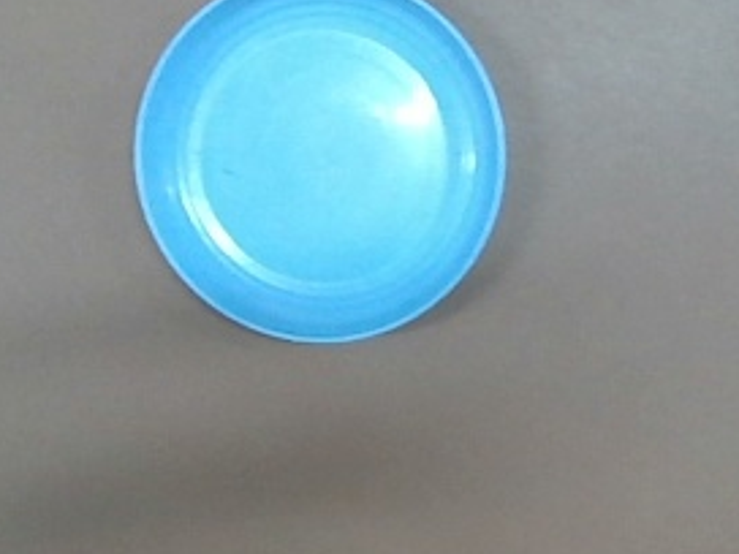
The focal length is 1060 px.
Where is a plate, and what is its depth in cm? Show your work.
Pixel: (319, 134)
Edges: (137, 154), (503, 154)
Span in pixels = 503 − 137 = 366 px
Physical span ≈ 19.6 cm
Depth = focal length × physical span / span in pixels = 1060 × 19.6 / 366 = 56.8 cm
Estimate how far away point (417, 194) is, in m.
0.571
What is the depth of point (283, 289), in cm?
57.8
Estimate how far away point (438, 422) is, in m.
0.597
